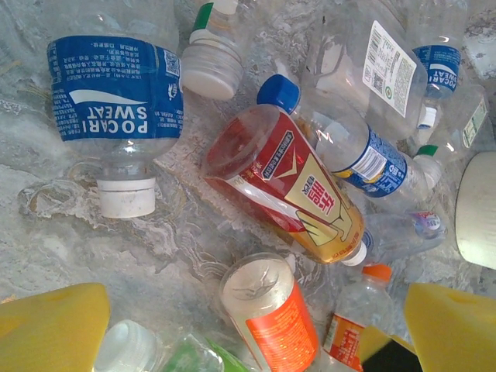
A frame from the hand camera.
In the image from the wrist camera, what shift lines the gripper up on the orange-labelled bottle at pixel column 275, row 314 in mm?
14 mm to the right and 100 mm down to line up with the orange-labelled bottle at pixel column 275, row 314.

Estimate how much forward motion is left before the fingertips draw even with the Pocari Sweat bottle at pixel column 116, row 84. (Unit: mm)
Approx. 77 mm.

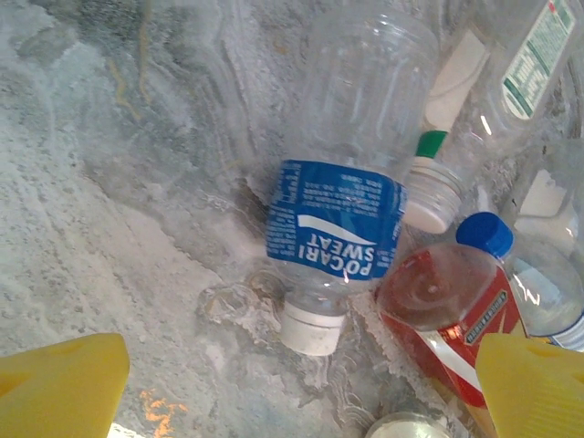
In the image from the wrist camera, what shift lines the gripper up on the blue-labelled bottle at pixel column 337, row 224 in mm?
15 mm to the right and 4 mm up to line up with the blue-labelled bottle at pixel column 337, row 224.

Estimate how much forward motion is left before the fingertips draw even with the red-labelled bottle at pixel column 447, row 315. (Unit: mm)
Approx. 81 mm.

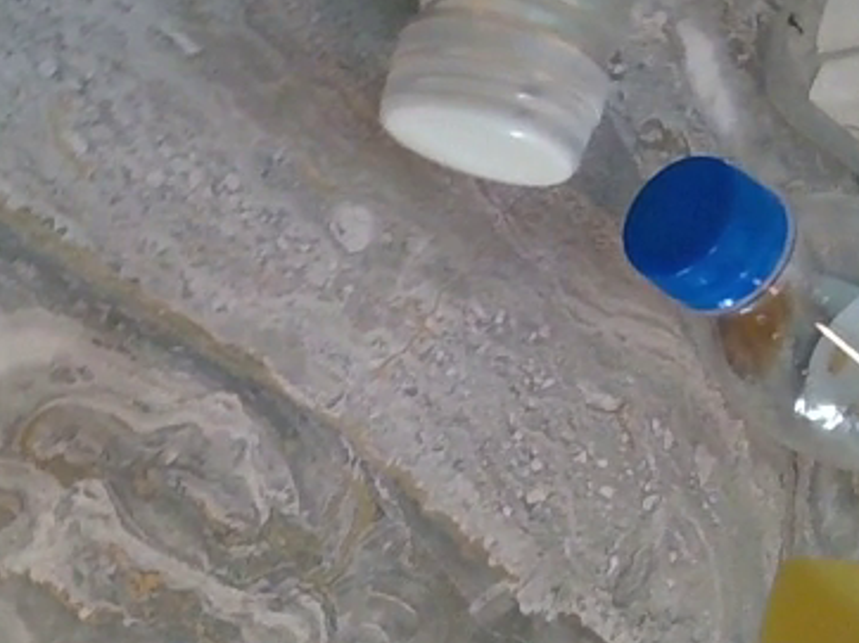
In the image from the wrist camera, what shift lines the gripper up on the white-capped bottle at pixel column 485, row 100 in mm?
31 mm to the right and 27 mm up to line up with the white-capped bottle at pixel column 485, row 100.

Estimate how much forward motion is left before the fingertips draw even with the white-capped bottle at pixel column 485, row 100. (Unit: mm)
Approx. 90 mm.

